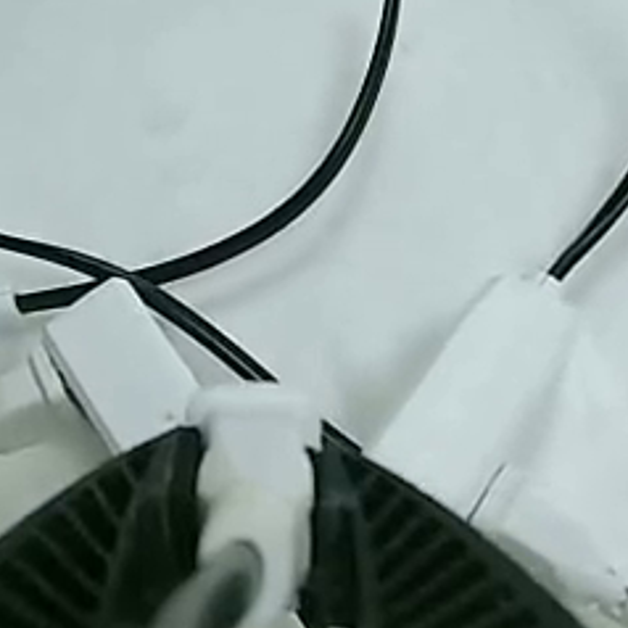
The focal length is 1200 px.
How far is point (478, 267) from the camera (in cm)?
24.9
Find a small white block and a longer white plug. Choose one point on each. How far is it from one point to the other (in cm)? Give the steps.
Small white block: pixel (125, 360), depth ≈ 22.3 cm
Longer white plug: pixel (486, 386), depth ≈ 21.6 cm
Gap in the image plane ≈ 6.6 cm
Depth gap = 22.3 - 21.6 = 0.7 cm
Straight-line distance = sqrt(gap in the image plane^2 + depth gap^2) = sqrt(6.6^2 + 0.7^2) = 6.6 cm
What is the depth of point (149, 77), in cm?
30.2
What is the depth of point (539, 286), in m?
0.236
